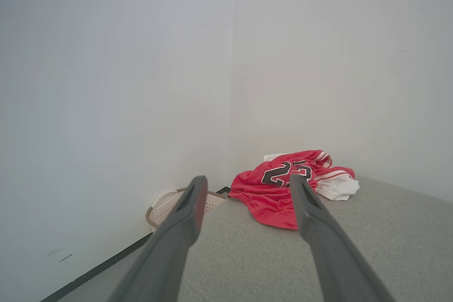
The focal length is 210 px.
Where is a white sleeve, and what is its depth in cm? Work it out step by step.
Location: (338, 187)
Opposite edges: (337, 175), (337, 200)
Apparent size = 200 − 175 = 25 px
Real size ≈ 5.3 cm
Depth = focal length × real size ÷ apparent size = 210 × 5.3 ÷ 25 = 44.5 cm
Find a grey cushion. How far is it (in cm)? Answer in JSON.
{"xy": [441, 250], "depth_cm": 30.2}
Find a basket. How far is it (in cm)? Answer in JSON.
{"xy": [163, 204], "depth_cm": 72.7}
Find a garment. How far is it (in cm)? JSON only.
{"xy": [261, 189], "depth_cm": 41.9}
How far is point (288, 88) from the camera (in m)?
0.75
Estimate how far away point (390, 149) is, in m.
0.63
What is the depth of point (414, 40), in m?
0.54
